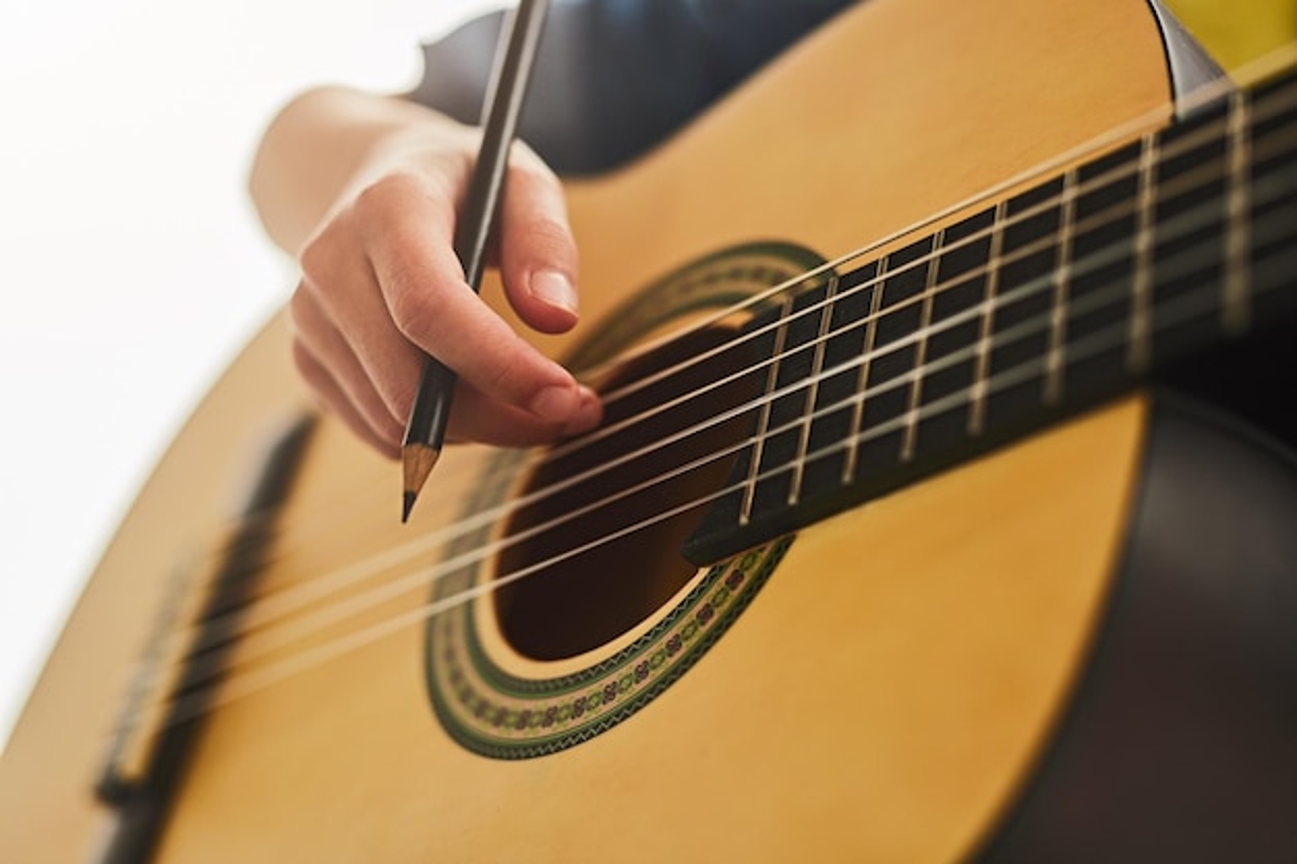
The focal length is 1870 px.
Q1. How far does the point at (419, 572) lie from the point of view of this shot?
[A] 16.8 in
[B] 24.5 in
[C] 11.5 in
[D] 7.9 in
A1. B

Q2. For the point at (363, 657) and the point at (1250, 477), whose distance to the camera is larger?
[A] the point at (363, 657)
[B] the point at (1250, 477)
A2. A

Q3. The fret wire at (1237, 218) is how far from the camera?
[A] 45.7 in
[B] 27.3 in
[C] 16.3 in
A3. C

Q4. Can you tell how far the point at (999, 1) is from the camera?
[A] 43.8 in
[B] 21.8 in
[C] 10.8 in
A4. B

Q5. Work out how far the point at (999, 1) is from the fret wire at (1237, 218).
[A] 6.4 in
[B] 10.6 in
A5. A

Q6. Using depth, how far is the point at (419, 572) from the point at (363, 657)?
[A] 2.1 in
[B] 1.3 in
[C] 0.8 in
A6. B

